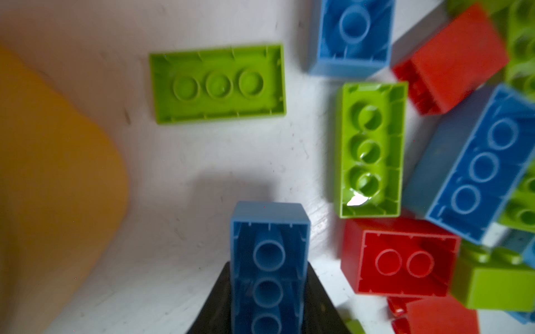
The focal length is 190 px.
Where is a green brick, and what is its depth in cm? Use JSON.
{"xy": [370, 105], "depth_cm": 9.4}
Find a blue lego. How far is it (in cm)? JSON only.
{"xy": [274, 285], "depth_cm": 8.4}
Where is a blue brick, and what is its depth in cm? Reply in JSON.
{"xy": [350, 46], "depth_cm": 8.9}
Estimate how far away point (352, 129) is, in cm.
10.1
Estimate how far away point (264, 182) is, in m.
0.11
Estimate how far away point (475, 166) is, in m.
0.09
